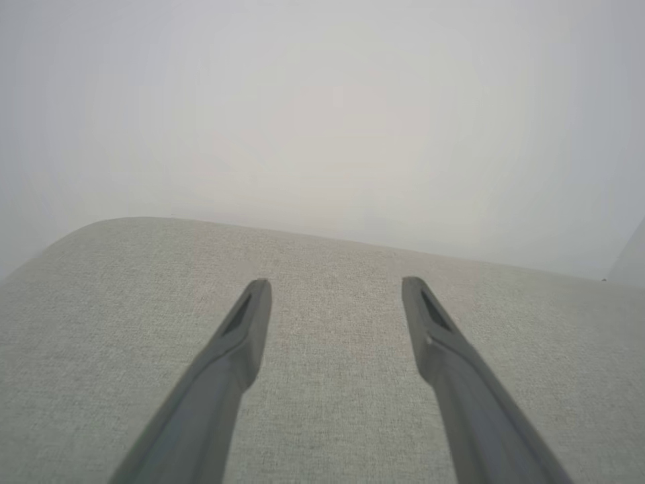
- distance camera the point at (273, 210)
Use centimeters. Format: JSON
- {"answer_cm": 64.2}
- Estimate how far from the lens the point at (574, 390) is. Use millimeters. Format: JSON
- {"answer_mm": 257}
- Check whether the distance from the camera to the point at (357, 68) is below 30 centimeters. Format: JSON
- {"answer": false}
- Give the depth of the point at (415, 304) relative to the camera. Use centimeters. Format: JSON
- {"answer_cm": 8.6}
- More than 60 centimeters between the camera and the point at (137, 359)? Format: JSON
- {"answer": false}
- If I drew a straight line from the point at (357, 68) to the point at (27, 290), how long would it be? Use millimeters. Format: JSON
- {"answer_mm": 493}
